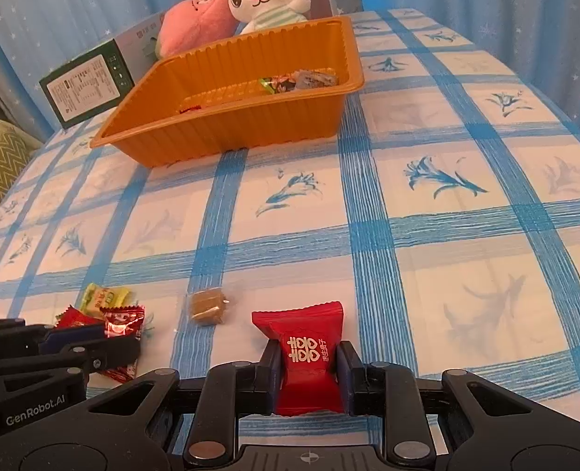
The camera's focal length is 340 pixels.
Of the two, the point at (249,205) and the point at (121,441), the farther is the point at (249,205).
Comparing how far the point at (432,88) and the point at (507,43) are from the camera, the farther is the point at (507,43).
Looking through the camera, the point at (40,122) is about 46.5in away.
